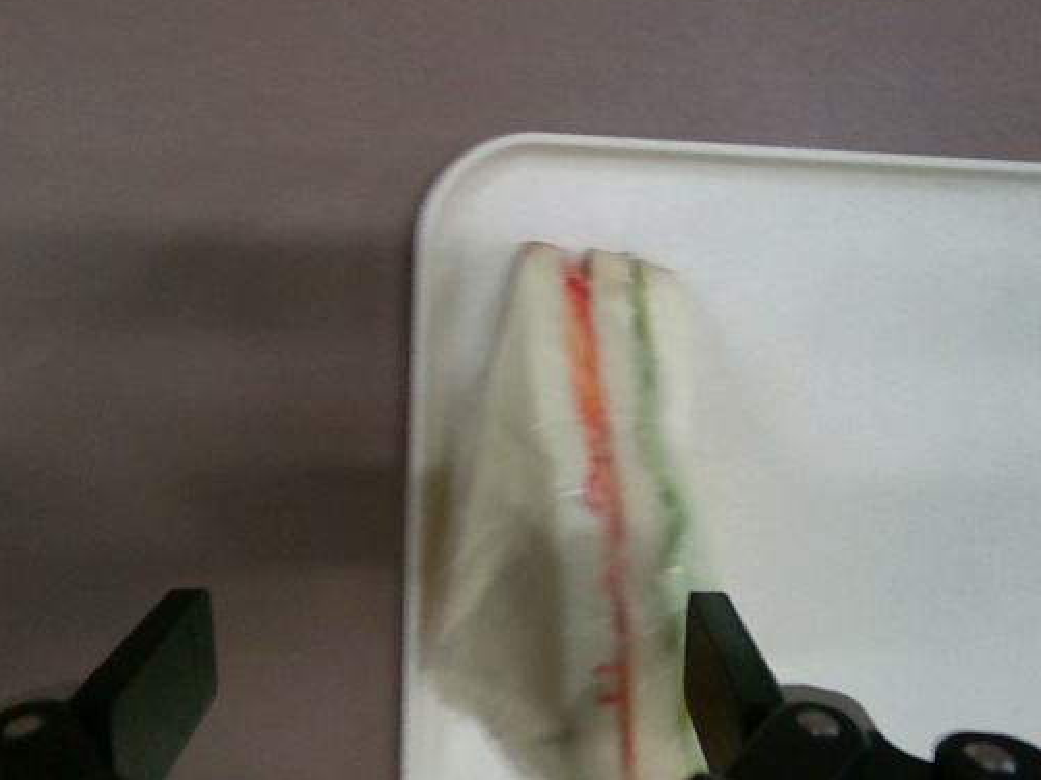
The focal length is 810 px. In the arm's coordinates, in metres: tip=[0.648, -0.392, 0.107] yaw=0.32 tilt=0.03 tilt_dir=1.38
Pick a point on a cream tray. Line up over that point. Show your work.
Cream tray: pixel (927, 355)
Where the gripper would land: (467, 507)
Gap right in the image ≈ 0.146 m
Gap up in the image ≈ 0.035 m
Image right, in the arm's axes = (cos(yaw), sin(yaw)) = (cos(0.32), sin(0.32)) = (0.949, 0.315)
Image up, in the arm's axes = (-sin(yaw), cos(yaw)) = (-0.315, 0.949)
Move = gap right · image right + gap up · image up = 0.146 · (0.949, 0.315) + 0.035 · (-0.315, 0.949) = (0.128, 0.079) m
Target = tip + move = (0.648, -0.392) + (0.128, 0.079) = (0.776, -0.313) m
Distance to move = √(0.128² + 0.079²) = 0.150 m
Lined up to begin with (within 0.02 m)? 0.150 ≥ 0.02, so no
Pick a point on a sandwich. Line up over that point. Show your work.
Sandwich: pixel (577, 521)
Where the gripper would land: (467, 507)
Gap right in the image ≈ 0.027 m
Gap up in the image ≈ 0.008 m
Image right, in the arm's axes = (cos(yaw), sin(yaw)) = (cos(0.32), sin(0.32)) = (0.949, 0.315)
Image up, in the arm's axes = (-sin(yaw), cos(yaw)) = (-0.315, 0.949)
Move = gap right · image right + gap up · image up = 0.027 · (0.949, 0.315) + 0.008 · (-0.315, 0.949) = (0.023, 0.016) m
Target = tip + move = (0.648, -0.392) + (0.023, 0.016) = (0.671, -0.376) m
Distance to move = √(0.023² + 0.016²) = 0.028 m
Lined up to begin with (within 0.02 m)? 0.028 ≥ 0.02, so no
